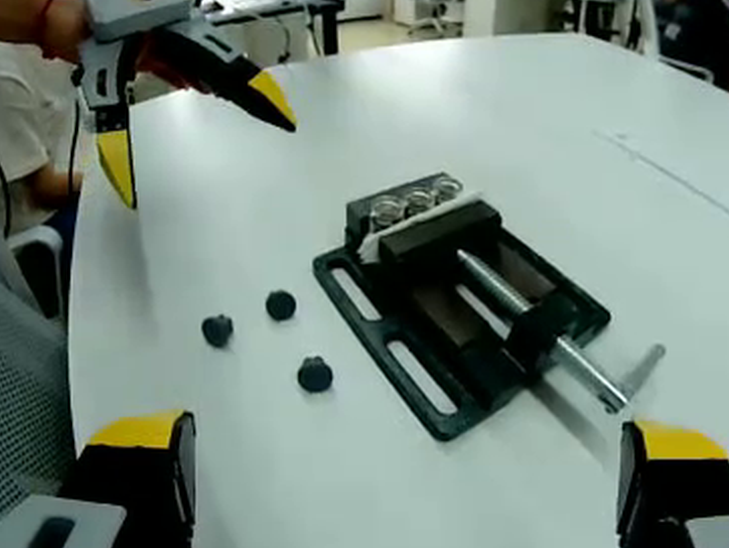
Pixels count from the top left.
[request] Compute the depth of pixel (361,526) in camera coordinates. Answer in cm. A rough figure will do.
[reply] I'd estimate 17 cm.
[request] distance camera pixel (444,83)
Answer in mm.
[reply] Depth: 550 mm.
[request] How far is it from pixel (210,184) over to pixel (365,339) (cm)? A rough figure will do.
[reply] It's about 23 cm.
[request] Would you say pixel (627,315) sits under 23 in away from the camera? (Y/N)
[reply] Y
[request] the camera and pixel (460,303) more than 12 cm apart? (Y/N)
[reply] Y
